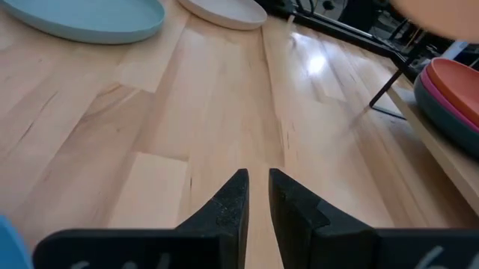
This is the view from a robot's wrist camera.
> To spot the dark teal plate at pixel (465, 137) near the beginning of an edge-to-edge sweep of the photo, should the sweep begin at the right or left edge?
right
> To hold on to the bright blue plate at pixel (103, 22) for as long as possible while panning, which way should the camera go, left or right?
left
